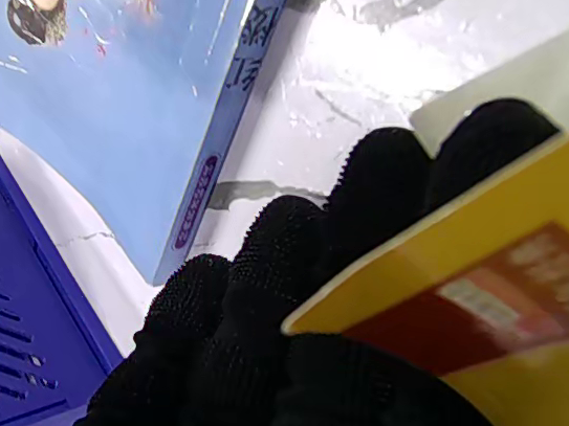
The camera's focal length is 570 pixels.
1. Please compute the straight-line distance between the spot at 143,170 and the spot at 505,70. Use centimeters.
Roughly 9.7 cm.
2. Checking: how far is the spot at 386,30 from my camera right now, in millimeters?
Roughly 117 mm.
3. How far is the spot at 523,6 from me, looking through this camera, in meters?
0.100 m.
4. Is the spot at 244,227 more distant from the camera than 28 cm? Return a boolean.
false
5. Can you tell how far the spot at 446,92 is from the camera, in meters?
0.110 m from the camera.
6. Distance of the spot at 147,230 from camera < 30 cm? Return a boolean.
true
